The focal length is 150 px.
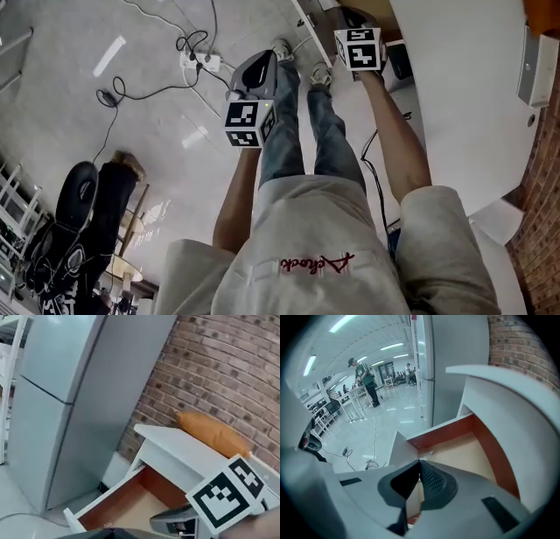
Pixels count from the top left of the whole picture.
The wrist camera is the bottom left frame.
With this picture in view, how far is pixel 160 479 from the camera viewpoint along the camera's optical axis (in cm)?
47.9

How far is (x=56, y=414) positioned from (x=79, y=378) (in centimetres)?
16.3

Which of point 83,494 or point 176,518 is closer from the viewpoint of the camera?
point 176,518

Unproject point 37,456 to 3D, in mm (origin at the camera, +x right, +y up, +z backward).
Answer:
(-484, -128, -627)

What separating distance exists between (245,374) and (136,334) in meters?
0.59

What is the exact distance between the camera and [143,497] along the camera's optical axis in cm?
49.0

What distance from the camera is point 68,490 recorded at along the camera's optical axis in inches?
31.48

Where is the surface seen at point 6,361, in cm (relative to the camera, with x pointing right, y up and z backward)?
(-76.6, 43.1, -70.9)

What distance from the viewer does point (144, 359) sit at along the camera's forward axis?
81.8 centimetres

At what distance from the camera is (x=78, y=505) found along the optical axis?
2.948 feet

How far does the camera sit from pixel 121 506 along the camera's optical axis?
1.443 ft

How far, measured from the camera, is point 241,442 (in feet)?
2.08

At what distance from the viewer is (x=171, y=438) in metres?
0.48

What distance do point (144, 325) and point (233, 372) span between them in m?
0.52

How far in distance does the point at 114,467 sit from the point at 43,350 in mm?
854

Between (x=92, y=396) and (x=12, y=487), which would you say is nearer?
(x=92, y=396)

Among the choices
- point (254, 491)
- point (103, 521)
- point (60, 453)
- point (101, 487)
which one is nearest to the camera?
point (254, 491)
